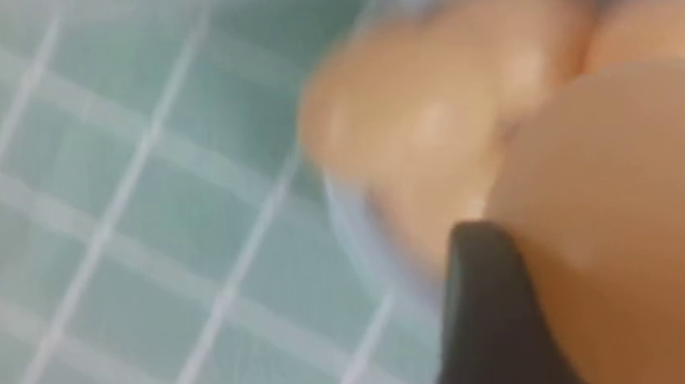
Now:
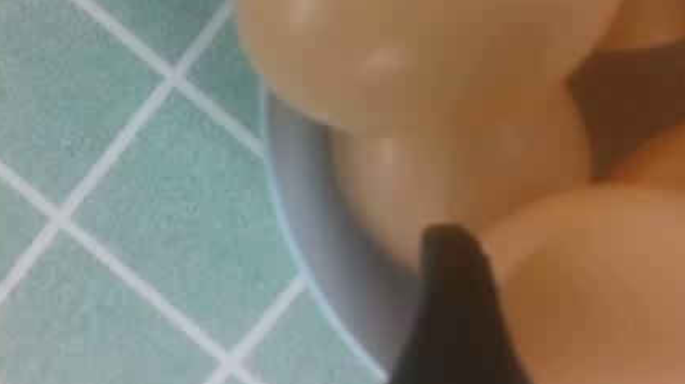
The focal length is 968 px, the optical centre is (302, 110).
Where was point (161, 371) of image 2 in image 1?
[308, 378]
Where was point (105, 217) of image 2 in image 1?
[252, 286]
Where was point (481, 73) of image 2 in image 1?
[430, 140]
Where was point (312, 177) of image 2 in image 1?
[367, 223]
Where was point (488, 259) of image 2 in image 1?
on the gripper
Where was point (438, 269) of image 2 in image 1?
on the gripper
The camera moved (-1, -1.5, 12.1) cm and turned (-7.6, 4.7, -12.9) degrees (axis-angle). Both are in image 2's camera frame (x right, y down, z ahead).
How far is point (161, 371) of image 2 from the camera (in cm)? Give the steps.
Same point in image 1: (308, 378)
Lens distortion: small
With the camera's turn undone = (308, 378) rotated by (7.6, -4.7, 12.9) degrees = (185, 232)
Shift in y = 232 − 371 = -139 px
Pixels from centre = 232 − 110 = 122 px
Depth = (focal length × move down − pixels from centre × move ahead) ÷ shift = (968 × (-1.5) − 122 × 12.1) ÷ (-139) = (-1452 − 1476.2) ÷ (-139) = -2928.2 ÷ (-139) = 21.1 cm
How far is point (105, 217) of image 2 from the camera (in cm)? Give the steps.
Same point in image 1: (252, 286)
Lens distortion: small
With the camera's turn undone = (252, 286) rotated by (7.6, -4.7, 12.9) degrees = (150, 133)
Shift in y = 133 − 217 = -84 px
Pixels from centre = 133 − 110 = 23 px
Depth = (focal length × move down − pixels from centre × move ahead) ÷ shift = (968 × (-1.5) − 23 × 12.1) ÷ (-84) = (-1452 − 278.3) ÷ (-84) = -1730.3 ÷ (-84) = 20.6 cm
